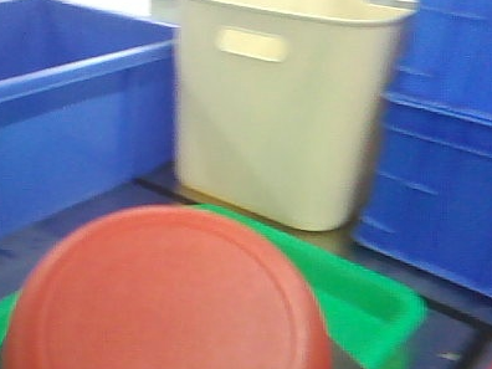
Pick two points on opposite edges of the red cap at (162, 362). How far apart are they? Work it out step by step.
Physical span ≈ 4.1 cm
Edge pixels: (4, 362), (331, 362)
Span in the image = 331 - 4 = 327 px
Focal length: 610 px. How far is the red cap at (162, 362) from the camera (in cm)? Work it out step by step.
Depth = focal length * physical span / span in the image = 610 * 4.1 / 327 = 7.6 cm
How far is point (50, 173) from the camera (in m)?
0.654
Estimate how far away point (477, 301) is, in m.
0.567
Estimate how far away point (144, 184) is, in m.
0.765
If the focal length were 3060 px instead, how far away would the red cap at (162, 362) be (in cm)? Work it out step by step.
Depth = focal length * physical span / span in the image = 3060 * 4.1 / 327 = 38.4 cm
